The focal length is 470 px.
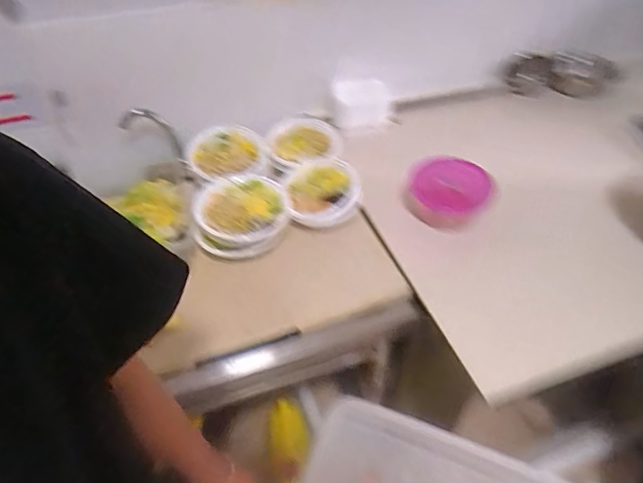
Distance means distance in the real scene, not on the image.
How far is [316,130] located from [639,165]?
0.73 m

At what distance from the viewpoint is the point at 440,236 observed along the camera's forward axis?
933mm

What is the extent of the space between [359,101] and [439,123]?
20.6 centimetres

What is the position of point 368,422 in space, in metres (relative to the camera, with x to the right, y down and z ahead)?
(0.029, 0.114, 0.296)

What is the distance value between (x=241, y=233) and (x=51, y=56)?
495mm

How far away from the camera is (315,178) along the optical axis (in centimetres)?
93.9

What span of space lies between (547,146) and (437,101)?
0.30m

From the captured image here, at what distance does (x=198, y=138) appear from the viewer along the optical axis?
3.209 feet

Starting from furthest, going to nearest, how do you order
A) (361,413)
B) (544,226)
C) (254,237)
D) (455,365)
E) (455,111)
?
(455,111), (544,226), (254,237), (455,365), (361,413)

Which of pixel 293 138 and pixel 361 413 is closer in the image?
pixel 361 413

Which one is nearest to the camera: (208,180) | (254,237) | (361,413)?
(361,413)

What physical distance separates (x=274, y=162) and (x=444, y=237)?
38.5 cm

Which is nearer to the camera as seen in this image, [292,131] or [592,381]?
[292,131]

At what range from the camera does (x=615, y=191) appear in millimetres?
1018

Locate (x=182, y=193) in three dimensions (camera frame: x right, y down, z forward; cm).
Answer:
(-28.3, -9.8, 95.7)

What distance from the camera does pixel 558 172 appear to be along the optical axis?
1.06m

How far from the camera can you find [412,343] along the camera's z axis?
0.77 m

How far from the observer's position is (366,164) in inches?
42.71

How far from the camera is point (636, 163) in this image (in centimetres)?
106.1

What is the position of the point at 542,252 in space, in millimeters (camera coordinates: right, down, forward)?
(476, 24, 1011)

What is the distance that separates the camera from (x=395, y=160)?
1.09 meters

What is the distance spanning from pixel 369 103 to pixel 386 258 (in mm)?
471

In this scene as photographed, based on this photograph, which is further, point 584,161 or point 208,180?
point 584,161
